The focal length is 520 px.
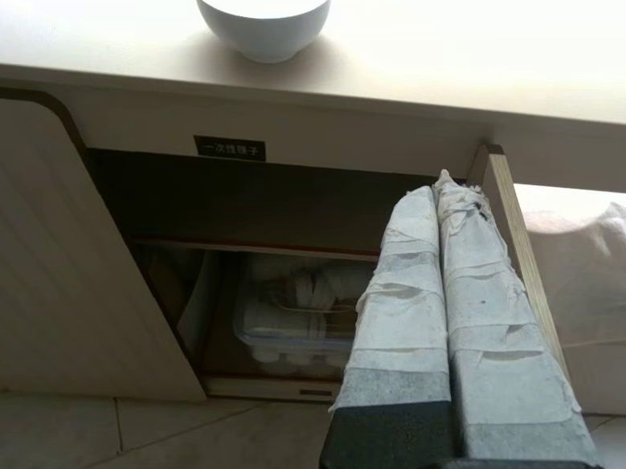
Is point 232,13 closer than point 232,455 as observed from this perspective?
Yes

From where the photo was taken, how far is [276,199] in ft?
3.103

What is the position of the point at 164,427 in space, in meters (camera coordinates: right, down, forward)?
(-0.326, 0.434, 1.239)

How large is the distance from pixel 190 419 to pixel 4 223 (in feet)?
2.391

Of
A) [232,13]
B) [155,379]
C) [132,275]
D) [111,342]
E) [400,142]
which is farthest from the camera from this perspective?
[155,379]

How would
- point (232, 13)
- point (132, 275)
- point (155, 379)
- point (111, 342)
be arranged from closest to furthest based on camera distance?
point (232, 13)
point (132, 275)
point (111, 342)
point (155, 379)

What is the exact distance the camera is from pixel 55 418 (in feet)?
4.122

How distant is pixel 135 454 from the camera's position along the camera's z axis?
1.206 meters

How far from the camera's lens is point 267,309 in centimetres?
104.5

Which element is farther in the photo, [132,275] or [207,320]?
[207,320]

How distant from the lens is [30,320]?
0.902 m

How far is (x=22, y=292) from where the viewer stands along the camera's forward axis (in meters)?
0.821

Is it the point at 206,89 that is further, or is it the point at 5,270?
the point at 5,270

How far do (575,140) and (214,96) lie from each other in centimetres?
32.8

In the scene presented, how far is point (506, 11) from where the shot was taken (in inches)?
21.13

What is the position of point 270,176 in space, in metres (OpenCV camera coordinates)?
(-0.072, -0.104, 0.964)

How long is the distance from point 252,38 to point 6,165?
0.312 metres

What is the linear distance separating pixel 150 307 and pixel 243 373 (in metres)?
0.422

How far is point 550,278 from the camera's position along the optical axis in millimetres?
771

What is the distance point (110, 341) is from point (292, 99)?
2.185 feet

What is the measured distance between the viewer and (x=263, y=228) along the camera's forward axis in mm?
911

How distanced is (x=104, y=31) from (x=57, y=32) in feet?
0.125

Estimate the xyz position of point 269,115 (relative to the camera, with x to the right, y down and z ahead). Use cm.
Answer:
(-3.8, -10.9, 49.1)
